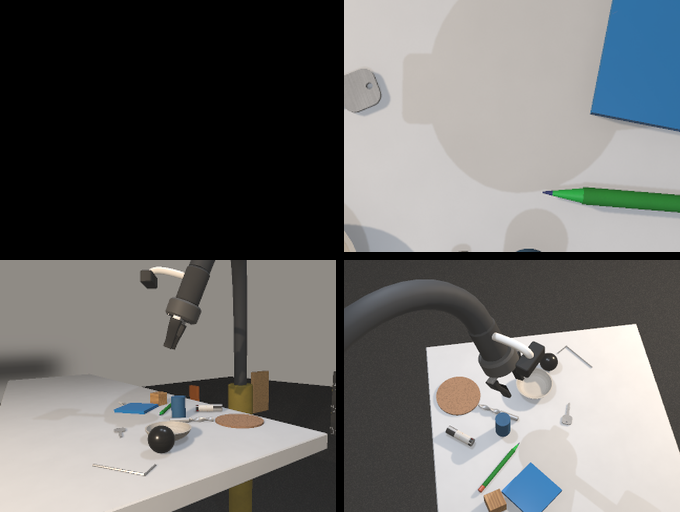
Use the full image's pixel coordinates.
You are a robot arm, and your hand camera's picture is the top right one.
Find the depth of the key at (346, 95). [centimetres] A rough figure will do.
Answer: 30 cm.
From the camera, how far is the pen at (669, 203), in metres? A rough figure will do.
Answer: 0.28 m.
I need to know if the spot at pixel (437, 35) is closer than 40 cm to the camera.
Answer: Yes.
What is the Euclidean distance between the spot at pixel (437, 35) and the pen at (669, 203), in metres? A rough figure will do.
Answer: 0.16 m.
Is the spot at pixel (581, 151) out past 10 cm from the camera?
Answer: Yes.
